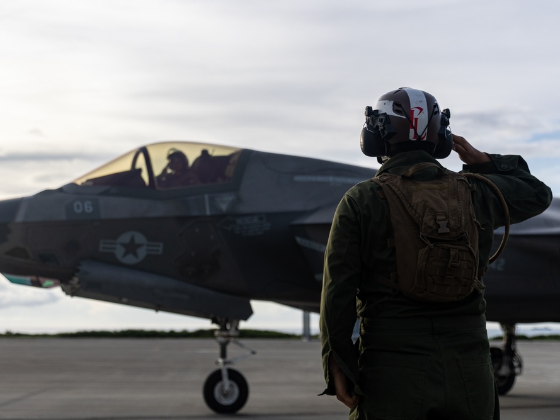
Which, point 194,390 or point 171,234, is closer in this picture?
point 171,234

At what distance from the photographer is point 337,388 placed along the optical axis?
2635 millimetres

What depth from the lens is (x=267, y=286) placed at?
768cm

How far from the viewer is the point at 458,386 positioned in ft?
8.52

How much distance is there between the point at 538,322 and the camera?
8.81 m

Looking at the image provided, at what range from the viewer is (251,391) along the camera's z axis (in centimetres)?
1079

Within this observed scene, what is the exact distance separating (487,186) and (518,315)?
5.41 meters

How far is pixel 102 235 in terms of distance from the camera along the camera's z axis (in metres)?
7.42

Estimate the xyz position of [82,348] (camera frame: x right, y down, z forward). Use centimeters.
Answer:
(-601, 421, 2108)

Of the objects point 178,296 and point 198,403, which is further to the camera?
point 198,403

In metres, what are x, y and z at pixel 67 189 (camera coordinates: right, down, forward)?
(-2.36, -0.22, 7.70)

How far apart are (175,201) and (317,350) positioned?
13978 millimetres

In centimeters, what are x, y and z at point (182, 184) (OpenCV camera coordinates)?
(-107, -28, 766)

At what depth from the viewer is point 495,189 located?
2.97 meters

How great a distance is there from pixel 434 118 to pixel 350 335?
1.02 meters

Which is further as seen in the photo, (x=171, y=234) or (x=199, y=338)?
(x=199, y=338)

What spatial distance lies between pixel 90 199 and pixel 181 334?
20.2m

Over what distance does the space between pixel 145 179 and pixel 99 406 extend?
3.20m

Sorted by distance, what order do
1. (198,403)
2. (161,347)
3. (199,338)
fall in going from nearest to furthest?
(198,403), (161,347), (199,338)

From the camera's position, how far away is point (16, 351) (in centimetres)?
1987

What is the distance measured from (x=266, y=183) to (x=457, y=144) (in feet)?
14.9

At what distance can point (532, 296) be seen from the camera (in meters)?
7.56

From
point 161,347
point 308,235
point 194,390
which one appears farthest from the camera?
point 161,347
